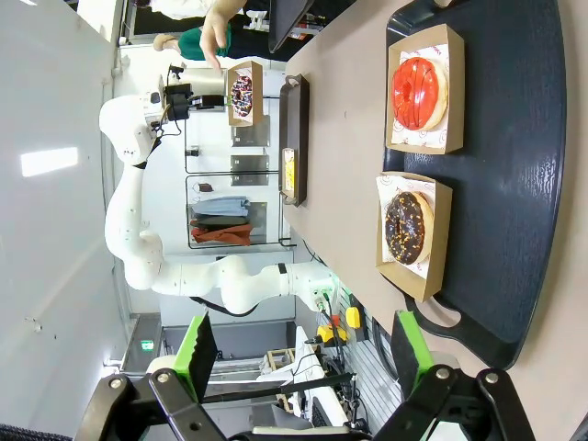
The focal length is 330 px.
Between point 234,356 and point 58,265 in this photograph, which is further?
point 234,356

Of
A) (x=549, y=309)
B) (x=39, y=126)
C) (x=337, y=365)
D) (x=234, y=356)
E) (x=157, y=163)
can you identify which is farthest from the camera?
(x=234, y=356)

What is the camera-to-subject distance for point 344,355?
105.6cm

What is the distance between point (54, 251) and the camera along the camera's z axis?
2.310 m

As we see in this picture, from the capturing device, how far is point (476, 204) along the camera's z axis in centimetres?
31.4

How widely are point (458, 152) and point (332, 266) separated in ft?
1.568

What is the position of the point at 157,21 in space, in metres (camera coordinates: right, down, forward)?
(-1.887, -2.764, 3.590)

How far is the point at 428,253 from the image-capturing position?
1.172ft

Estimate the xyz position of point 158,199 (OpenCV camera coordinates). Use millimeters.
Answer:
(-1835, -368, 4105)

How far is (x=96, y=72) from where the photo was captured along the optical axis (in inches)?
119.12

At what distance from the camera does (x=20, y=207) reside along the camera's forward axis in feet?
5.824

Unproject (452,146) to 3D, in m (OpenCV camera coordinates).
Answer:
(0.161, -0.085, 0.317)

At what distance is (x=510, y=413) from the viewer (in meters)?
0.069

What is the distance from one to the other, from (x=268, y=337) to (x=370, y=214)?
4.808 meters

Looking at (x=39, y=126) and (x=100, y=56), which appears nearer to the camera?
(x=39, y=126)

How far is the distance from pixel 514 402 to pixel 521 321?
0.764 feet

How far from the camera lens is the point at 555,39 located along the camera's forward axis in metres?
0.186

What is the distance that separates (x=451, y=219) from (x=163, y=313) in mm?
4904

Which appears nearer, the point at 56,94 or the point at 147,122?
the point at 147,122

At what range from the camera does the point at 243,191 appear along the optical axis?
4.396 metres

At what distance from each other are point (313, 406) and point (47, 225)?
245.5 centimetres

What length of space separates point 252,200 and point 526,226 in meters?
4.294

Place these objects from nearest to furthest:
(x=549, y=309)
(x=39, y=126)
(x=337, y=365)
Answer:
(x=549, y=309), (x=337, y=365), (x=39, y=126)
